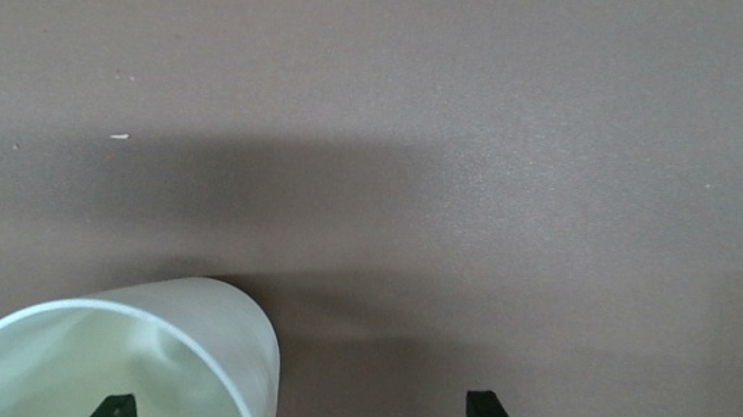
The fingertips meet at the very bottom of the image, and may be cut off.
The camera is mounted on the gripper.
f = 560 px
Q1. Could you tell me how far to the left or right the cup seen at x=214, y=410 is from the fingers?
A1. 33 mm left

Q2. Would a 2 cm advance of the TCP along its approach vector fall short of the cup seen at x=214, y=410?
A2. yes

